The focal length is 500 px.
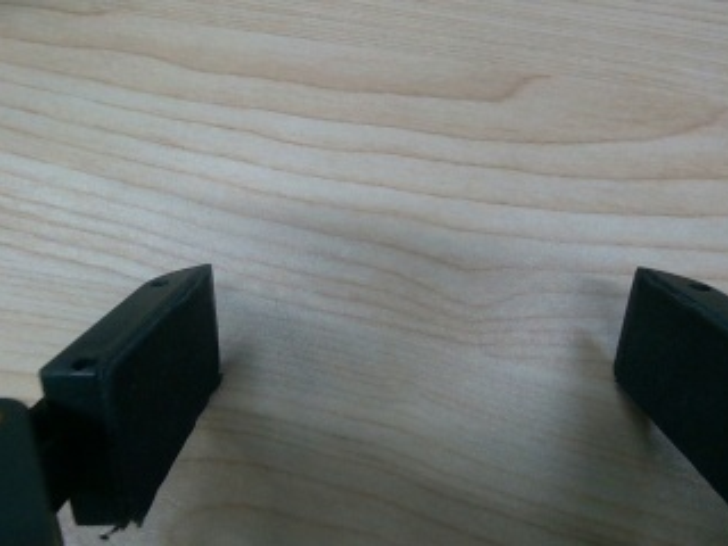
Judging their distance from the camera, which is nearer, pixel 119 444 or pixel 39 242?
pixel 119 444

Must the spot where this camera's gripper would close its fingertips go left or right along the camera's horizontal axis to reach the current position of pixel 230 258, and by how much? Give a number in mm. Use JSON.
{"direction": "left", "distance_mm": 40}

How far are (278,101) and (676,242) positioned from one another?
0.107 m

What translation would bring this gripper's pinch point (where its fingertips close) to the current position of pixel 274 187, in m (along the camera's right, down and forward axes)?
(-0.032, -0.028, 0.011)

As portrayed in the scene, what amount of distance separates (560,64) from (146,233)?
12.2 cm

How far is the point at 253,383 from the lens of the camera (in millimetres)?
100

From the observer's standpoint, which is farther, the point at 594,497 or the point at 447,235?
the point at 447,235

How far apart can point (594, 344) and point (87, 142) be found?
13.4 centimetres

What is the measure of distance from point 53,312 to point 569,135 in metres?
0.132

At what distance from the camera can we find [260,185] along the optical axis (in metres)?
0.123

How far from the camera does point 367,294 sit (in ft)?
0.358

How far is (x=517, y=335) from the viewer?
4.10 inches

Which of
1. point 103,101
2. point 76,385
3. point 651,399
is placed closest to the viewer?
point 76,385

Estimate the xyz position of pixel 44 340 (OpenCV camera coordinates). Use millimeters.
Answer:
(-68, 14, 105)

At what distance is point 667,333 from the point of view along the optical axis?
0.250ft

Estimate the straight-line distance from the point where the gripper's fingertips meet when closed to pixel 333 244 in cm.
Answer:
2.1

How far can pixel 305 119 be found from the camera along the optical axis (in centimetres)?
13.3

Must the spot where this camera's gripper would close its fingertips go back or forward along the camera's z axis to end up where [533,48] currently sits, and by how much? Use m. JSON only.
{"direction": "forward", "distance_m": 0.033}

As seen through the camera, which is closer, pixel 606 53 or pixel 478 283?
pixel 478 283

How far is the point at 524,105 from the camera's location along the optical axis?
0.135 metres

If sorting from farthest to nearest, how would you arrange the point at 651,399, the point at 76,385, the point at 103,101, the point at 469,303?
the point at 103,101
the point at 469,303
the point at 651,399
the point at 76,385

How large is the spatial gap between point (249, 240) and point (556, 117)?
88mm

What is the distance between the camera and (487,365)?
0.332ft

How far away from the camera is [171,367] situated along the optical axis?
73 mm

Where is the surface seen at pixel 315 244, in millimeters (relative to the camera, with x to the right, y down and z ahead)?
(-11, -7, 115)

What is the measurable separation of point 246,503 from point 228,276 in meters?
0.048

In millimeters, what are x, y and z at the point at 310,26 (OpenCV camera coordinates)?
(-16, -76, 151)
